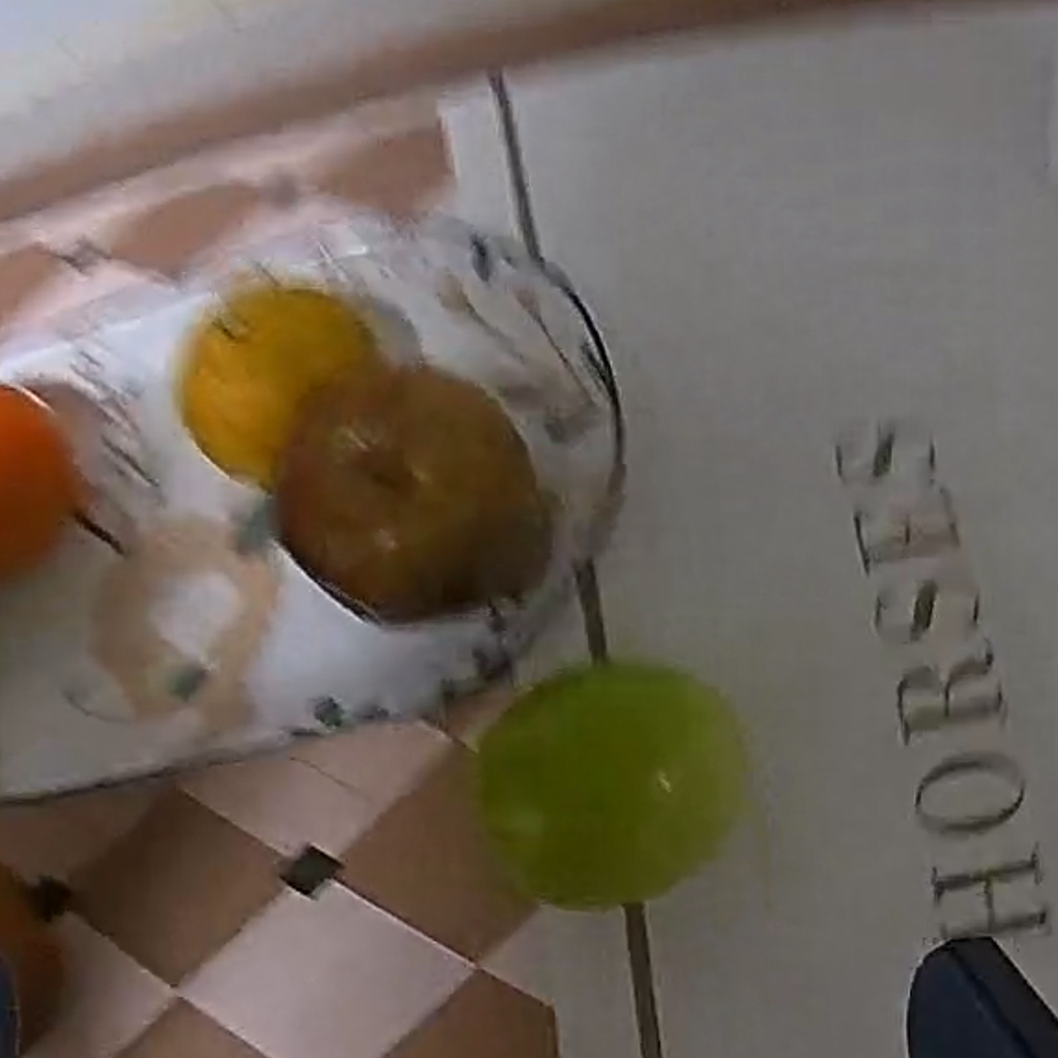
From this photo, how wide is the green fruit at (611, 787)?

Approximately 6.1 centimeters.

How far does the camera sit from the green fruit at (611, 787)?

Approximately 24.2 centimeters.

